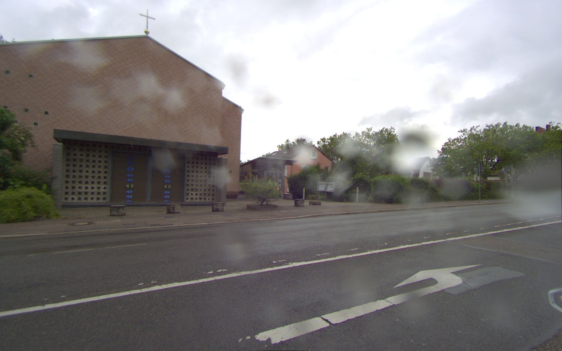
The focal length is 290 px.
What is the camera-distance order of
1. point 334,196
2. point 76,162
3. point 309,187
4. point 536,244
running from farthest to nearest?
point 309,187 > point 334,196 > point 76,162 > point 536,244

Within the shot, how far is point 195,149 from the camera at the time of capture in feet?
65.5

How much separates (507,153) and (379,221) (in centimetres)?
4918

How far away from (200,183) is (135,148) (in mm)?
4636

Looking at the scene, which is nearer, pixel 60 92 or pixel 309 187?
pixel 60 92

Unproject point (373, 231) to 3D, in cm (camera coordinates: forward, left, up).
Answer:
(840, -265, -150)

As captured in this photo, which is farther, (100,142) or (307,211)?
(100,142)

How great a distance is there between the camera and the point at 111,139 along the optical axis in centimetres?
1636

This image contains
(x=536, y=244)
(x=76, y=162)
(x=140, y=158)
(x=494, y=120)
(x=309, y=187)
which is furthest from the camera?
(x=494, y=120)

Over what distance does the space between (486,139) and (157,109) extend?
52.9 meters

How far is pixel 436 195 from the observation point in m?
24.4

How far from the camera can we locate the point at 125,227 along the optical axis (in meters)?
9.65

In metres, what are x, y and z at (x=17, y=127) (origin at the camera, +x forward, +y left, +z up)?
(16.02, 14.78, 2.68)

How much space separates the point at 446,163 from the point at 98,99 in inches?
2047

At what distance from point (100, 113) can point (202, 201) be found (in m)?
9.48

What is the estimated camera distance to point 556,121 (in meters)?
43.4

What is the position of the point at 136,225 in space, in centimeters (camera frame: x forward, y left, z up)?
(987, 501, -159)

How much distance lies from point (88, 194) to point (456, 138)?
57.8 meters

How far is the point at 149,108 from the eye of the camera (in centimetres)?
2187

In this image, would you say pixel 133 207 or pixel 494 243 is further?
pixel 133 207

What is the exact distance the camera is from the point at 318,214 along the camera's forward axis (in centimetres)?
1380

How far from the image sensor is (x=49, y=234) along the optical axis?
8.34 m

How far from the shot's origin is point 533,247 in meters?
6.37
